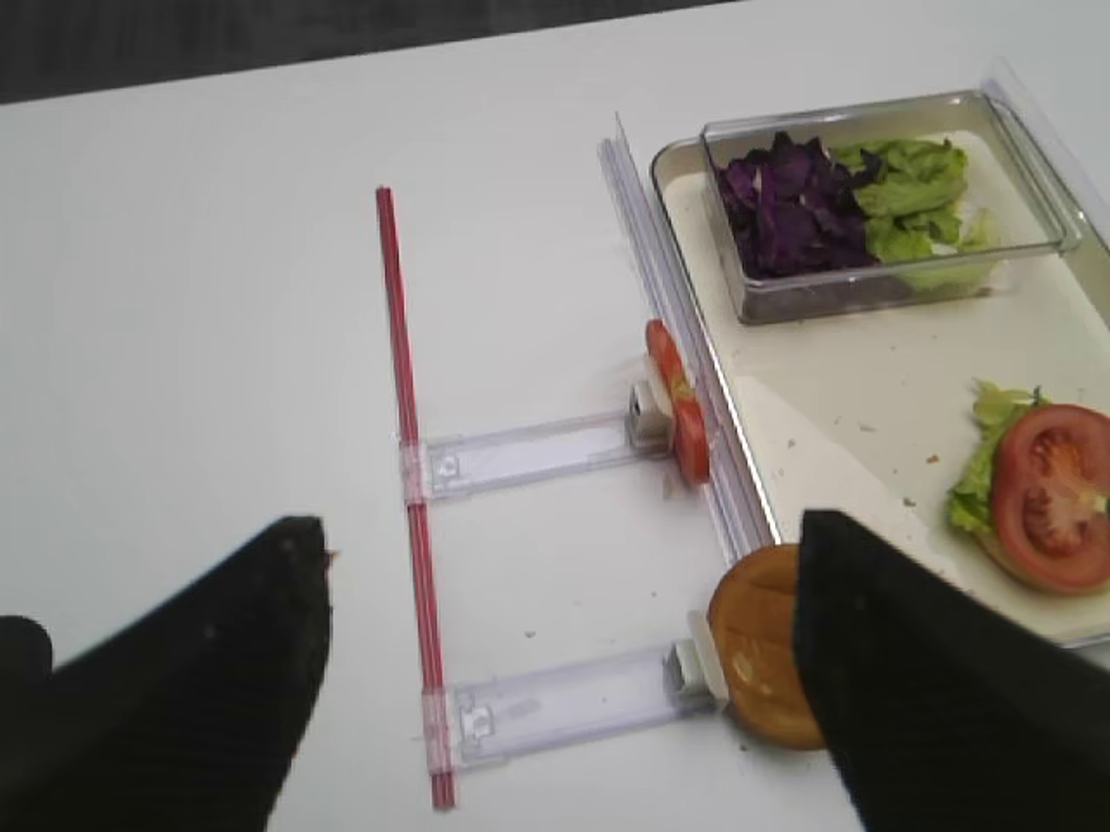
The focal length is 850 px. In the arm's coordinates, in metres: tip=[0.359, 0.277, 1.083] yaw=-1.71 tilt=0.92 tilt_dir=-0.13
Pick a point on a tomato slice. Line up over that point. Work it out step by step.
Tomato slice: pixel (1050, 486)
Going straight down, the gripper lands at: (562, 793)
Gap right in the image ≈ 0.245 m
Gap up in the image ≈ 0.132 m
Image right, in the arm's axes = (cos(yaw), sin(yaw)) = (cos(-1.71), sin(-1.71)) = (-0.139, -0.990)
Image up, in the arm's axes = (-sin(yaw), cos(yaw)) = (0.990, -0.139)
Move = gap right * image right + gap up * image up = 0.245 * (-0.139, -0.990) + 0.132 * (0.990, -0.139) = (0.097, -0.261) m
New position = tip + move = (0.359, 0.277) + (0.097, -0.261) = (0.456, 0.016) m
Distance to move = sqrt(0.097^2 + (-0.261)^2) = 0.278 m
Lined up already (within 0.02 m)? 0.278 >= 0.02, so no
